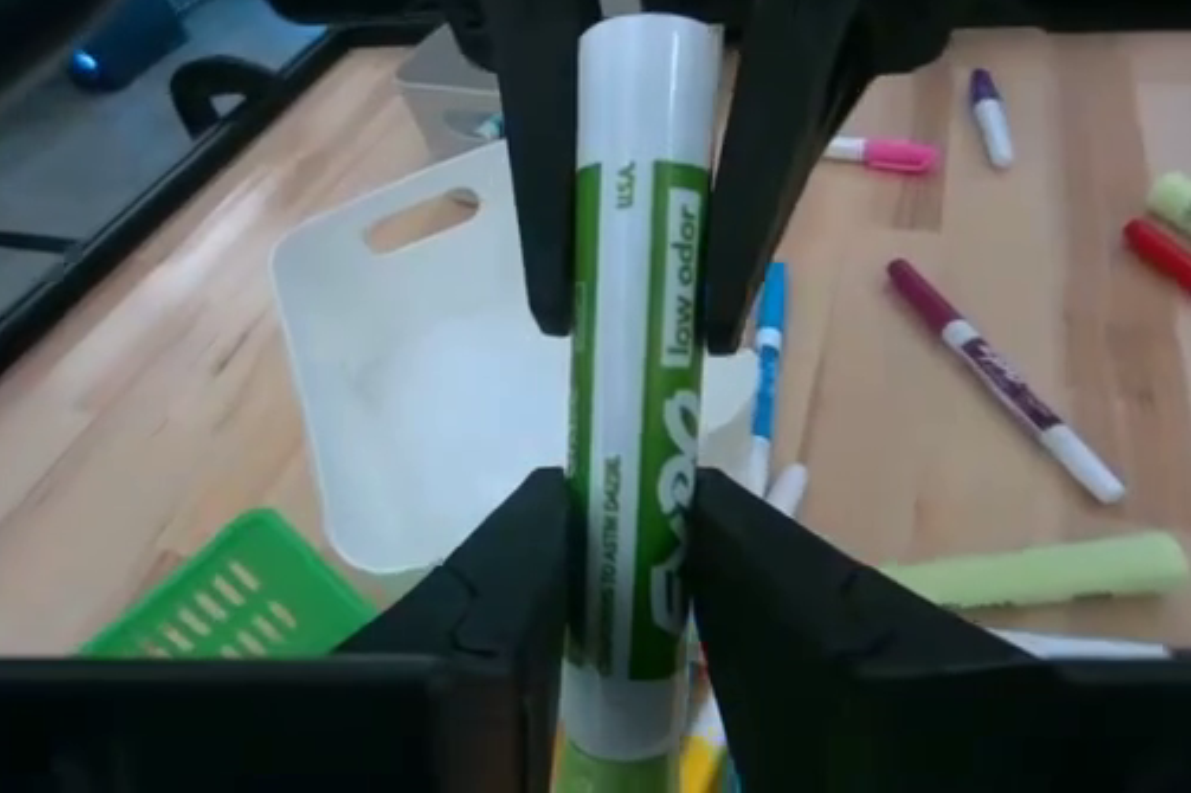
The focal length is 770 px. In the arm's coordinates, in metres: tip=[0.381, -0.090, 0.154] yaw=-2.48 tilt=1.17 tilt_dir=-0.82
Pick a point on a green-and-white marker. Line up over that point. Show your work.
Green-and-white marker: pixel (633, 344)
Going straight down, the gripper lands at: (632, 508)
Gap right in the picture ≈ 0.005 m
Gap up in the picture ≈ 0.003 m
Picture right, in the arm's axes = (cos(yaw), sin(yaw)) = (cos(-2.48), sin(-2.48)) = (-0.789, -0.614)
Picture up, in the arm's axes = (-sin(yaw), cos(yaw)) = (0.614, -0.789)
Move = gap right × picture right + gap up × picture up = 0.005 × (-0.789, -0.614) + 0.003 × (0.614, -0.789) = (-0.002, -0.005) m
Target = tip + move = (0.381, -0.090) + (-0.002, -0.005) = (0.379, -0.095) m
Length of the move = √((-0.002)² + (-0.005)²) = 0.005 m
Lined up to begin with (within 0.02 m)? 0.005 < 0.02, so yes
